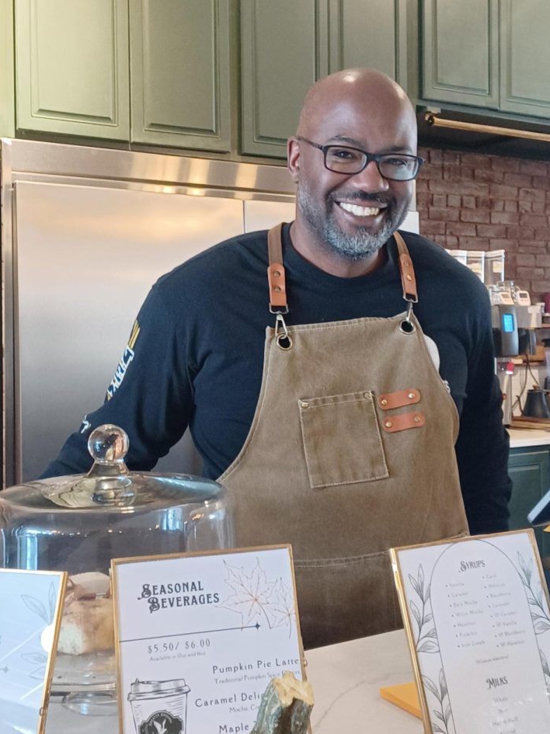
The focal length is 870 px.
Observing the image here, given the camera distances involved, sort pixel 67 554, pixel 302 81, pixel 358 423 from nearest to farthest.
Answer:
pixel 67 554, pixel 358 423, pixel 302 81

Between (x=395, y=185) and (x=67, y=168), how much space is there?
130 cm

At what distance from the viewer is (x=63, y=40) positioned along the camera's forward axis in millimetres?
2542

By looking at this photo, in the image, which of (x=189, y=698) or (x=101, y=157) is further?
(x=101, y=157)

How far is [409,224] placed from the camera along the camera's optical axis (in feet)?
10.5

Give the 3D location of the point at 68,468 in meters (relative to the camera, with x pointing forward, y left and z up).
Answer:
(1.47, 0.35, -0.17)

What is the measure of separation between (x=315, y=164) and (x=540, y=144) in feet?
9.18

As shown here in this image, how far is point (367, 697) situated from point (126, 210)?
6.17 ft

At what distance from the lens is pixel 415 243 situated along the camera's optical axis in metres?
1.70

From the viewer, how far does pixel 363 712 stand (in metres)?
0.91

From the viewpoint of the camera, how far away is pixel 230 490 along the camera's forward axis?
143 cm

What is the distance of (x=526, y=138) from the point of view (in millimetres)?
3814

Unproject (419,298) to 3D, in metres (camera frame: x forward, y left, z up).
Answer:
(1.60, -0.27, 0.13)

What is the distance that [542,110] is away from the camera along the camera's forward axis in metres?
3.70

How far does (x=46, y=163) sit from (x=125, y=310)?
47 centimetres

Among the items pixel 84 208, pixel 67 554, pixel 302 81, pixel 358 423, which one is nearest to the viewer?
pixel 67 554

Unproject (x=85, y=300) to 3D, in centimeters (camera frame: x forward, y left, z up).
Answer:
(249, 54, 19)

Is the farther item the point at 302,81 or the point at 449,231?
the point at 449,231

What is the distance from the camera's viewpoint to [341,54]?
3136 mm

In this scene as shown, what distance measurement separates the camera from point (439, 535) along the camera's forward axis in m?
1.51

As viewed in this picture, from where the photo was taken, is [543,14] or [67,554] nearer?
[67,554]

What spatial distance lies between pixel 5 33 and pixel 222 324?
4.80 ft

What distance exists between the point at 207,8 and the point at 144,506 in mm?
2324
